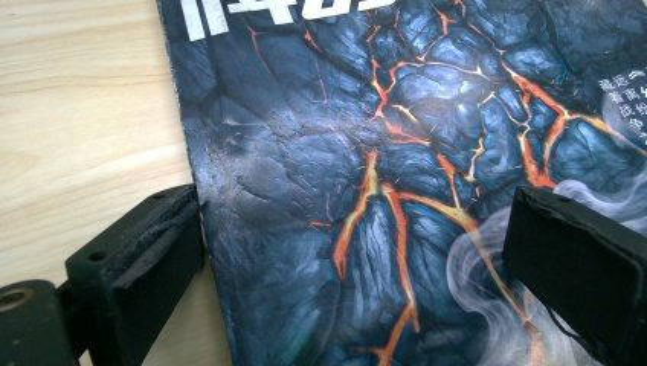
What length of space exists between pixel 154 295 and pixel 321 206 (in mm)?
46

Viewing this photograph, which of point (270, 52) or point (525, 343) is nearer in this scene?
point (525, 343)

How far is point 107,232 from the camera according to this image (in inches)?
2.53

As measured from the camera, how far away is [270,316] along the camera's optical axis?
3.27 inches

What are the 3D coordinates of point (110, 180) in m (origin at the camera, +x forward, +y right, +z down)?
(0.106, -0.068, -0.001)

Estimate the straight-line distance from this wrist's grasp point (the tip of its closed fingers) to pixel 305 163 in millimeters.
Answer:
25

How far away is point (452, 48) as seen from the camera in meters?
0.124

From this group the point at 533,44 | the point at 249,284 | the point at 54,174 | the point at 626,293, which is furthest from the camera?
the point at 533,44

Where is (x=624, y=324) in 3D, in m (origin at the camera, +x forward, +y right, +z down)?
(0.060, 0.055, 0.026)

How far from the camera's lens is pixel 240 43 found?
110 mm

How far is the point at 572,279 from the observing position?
0.070 m

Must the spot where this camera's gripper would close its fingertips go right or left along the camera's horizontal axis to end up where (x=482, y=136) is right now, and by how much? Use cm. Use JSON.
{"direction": "right", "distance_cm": 4.2}

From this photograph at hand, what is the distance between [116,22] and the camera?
13.1cm

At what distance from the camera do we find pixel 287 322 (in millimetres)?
83

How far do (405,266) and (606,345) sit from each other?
43 millimetres

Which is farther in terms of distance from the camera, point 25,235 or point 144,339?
point 25,235

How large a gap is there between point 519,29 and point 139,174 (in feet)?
0.500

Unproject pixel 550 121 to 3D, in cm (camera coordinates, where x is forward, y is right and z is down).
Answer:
(11.4, 7.8, -2.2)

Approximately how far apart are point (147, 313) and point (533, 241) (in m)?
0.087

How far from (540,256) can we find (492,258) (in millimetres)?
17

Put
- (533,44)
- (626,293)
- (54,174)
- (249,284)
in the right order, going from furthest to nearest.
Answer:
1. (533,44)
2. (54,174)
3. (249,284)
4. (626,293)

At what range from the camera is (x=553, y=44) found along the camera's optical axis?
5.14 inches

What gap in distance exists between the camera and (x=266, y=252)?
88mm

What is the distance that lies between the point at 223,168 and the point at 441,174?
65mm

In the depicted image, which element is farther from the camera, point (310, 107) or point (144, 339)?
point (310, 107)

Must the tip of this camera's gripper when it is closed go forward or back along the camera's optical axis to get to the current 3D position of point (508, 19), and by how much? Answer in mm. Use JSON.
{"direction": "forward", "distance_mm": 21}

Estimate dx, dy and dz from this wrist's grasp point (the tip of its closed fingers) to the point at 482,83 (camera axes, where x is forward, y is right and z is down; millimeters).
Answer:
(5, 48, -43)
